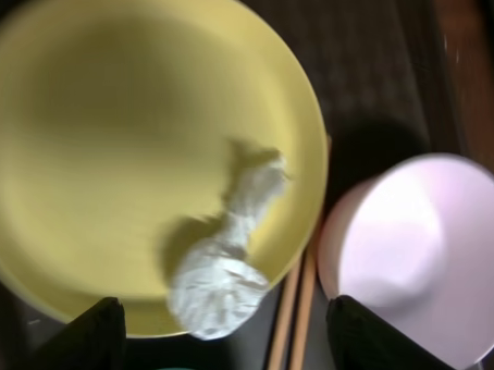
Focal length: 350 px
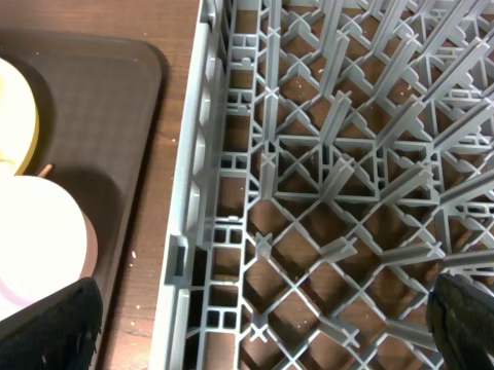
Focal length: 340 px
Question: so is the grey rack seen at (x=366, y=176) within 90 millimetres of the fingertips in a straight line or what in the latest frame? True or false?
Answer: False.

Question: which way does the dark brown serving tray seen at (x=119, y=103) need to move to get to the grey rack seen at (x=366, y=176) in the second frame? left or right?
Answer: Right.

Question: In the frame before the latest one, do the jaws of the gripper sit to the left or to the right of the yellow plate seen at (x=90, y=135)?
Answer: Right.

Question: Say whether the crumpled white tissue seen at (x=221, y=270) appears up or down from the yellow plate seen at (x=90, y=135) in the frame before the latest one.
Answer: Down.

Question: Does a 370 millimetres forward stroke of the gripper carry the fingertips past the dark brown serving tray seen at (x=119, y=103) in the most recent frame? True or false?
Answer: True.

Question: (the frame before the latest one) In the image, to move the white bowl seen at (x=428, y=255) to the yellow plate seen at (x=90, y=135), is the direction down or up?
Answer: Up.

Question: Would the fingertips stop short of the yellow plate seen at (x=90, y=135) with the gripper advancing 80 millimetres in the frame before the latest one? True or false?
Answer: True.

